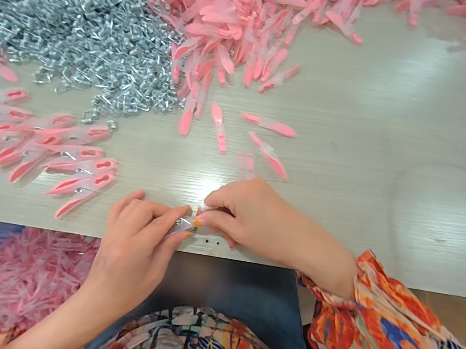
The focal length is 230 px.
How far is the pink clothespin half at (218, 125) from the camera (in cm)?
31.6
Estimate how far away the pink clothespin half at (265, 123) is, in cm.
31.9
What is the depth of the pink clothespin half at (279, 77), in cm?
34.1
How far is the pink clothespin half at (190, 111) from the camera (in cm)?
32.1
